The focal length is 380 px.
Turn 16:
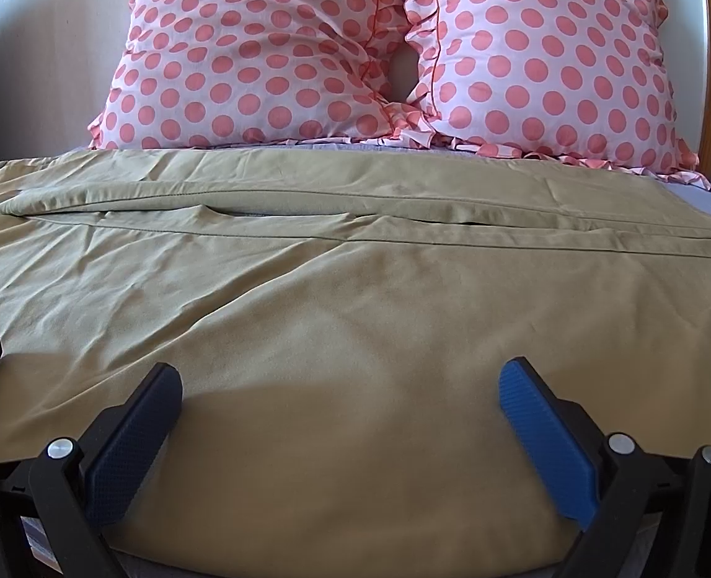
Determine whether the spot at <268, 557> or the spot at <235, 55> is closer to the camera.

The spot at <268, 557>

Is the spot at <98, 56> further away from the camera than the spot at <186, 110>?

Yes

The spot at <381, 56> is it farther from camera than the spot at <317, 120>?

Yes

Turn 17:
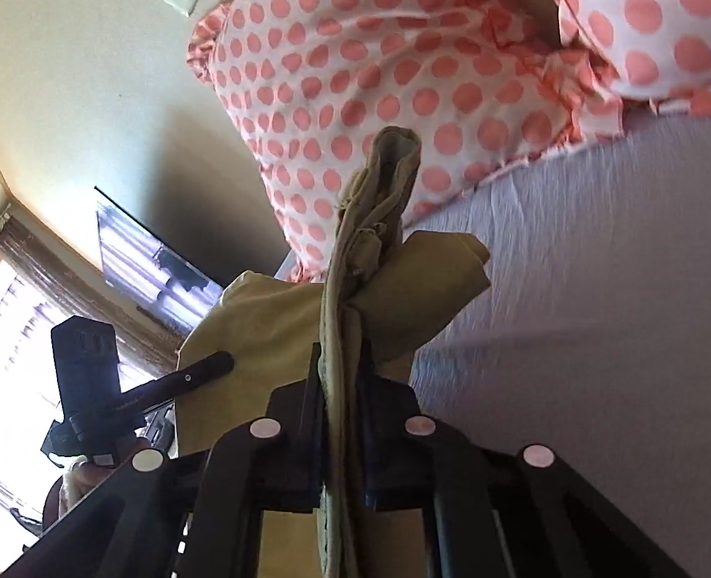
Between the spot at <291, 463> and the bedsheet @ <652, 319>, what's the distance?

171 mm

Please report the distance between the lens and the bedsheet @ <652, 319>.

142 mm

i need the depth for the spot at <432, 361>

261 mm

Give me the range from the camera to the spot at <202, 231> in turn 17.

1126 mm

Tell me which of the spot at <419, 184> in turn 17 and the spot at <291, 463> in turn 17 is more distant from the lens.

The spot at <419, 184> in turn 17

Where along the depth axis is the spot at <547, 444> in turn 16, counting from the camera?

80 mm

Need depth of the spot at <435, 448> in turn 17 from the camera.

74 mm

